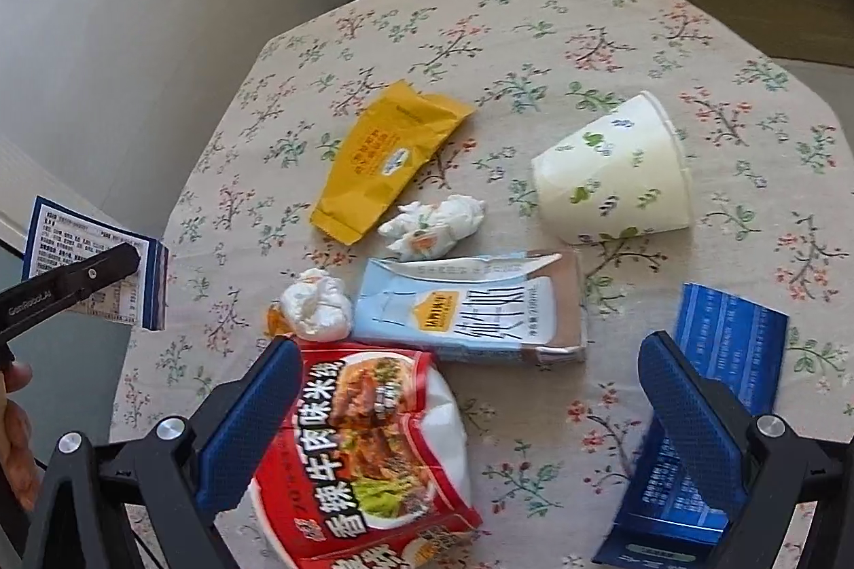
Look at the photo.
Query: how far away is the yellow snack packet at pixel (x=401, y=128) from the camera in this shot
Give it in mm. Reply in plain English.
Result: The depth of the yellow snack packet at pixel (x=401, y=128) is 295 millimeters.
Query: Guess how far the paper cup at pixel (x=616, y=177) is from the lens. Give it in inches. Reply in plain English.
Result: The range from the camera to the paper cup at pixel (x=616, y=177) is 8.1 inches.
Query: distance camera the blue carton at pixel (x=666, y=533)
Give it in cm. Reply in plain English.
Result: The z-distance from the camera to the blue carton at pixel (x=666, y=533) is 12.0 centimeters.
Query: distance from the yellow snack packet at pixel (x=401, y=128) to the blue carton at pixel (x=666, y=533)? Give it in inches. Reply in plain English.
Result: The blue carton at pixel (x=666, y=533) lies at a distance from the yellow snack packet at pixel (x=401, y=128) of about 11.4 inches.
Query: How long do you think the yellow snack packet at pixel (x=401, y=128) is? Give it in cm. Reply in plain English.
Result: At its longest, the yellow snack packet at pixel (x=401, y=128) measures roughly 12.7 centimeters.
